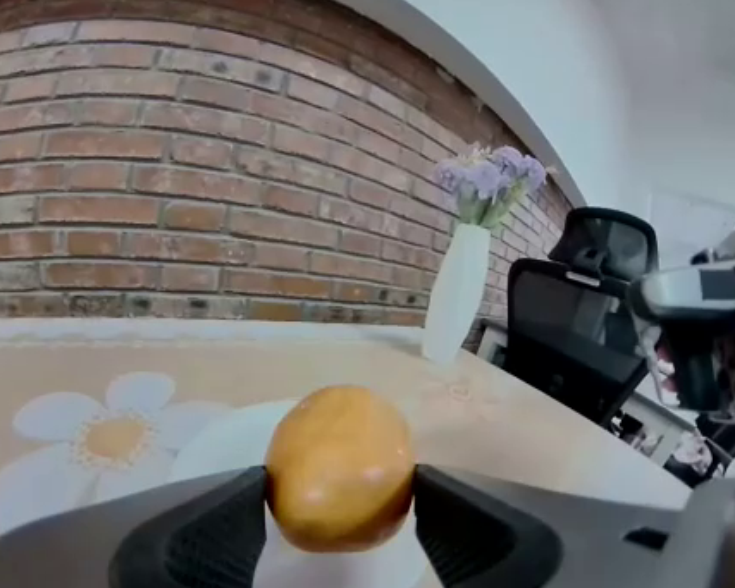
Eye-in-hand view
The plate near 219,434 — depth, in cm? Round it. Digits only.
14

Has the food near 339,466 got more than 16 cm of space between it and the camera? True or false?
false

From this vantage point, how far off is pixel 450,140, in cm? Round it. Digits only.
72

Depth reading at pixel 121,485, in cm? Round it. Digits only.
8

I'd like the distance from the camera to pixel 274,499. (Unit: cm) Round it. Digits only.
7

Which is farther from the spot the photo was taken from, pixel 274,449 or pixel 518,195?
pixel 518,195

